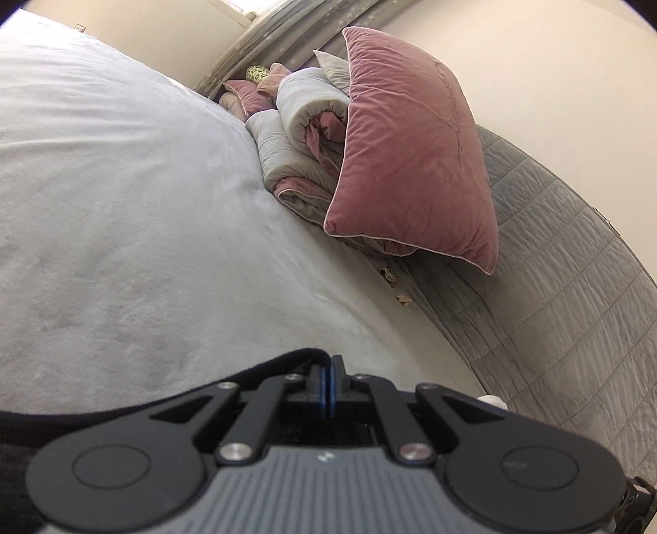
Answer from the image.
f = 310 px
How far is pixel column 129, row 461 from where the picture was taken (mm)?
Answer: Depth: 49mm.
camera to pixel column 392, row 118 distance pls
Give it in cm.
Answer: Maybe 50.9cm.
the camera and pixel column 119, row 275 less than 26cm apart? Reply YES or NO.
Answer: YES
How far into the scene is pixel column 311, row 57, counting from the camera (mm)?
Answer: It's roughly 1639mm from the lens.
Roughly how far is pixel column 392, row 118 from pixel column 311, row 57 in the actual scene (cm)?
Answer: 169.6cm
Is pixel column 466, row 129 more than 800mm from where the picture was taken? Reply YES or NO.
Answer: NO
